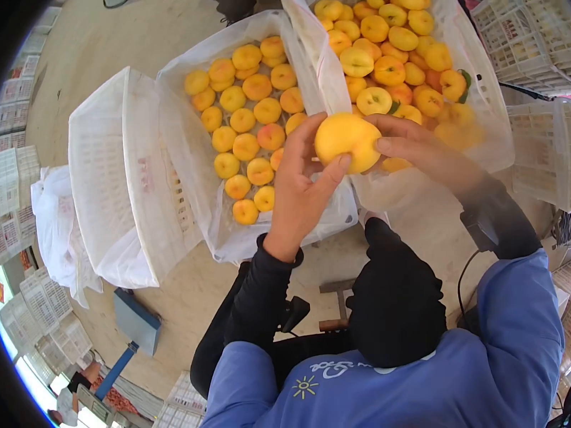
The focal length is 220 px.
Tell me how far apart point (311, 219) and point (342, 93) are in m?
0.196

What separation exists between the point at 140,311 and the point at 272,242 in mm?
1046

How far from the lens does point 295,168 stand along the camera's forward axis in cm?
22.5

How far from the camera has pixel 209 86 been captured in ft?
1.628

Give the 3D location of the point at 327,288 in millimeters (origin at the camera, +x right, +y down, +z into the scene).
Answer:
(133, 242, 672)

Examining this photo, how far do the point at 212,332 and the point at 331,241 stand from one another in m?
0.440

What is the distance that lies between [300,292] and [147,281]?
0.490m

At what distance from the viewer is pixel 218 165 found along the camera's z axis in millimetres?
567

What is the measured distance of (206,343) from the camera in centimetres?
34.9

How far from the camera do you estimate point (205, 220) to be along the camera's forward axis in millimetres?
506

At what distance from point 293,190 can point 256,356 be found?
0.224m

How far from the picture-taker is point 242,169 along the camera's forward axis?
1.937ft

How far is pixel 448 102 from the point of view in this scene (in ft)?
1.240

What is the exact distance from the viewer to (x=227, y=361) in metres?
0.238

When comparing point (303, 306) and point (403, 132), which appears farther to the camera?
point (303, 306)

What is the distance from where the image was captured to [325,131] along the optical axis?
0.215m

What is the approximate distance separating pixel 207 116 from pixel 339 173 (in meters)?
0.476

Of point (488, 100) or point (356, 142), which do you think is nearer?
point (356, 142)

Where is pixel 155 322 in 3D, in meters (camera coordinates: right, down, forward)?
(-0.657, 0.525, 0.844)

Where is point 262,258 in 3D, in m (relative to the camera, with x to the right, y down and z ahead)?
(-0.029, 0.054, 0.261)
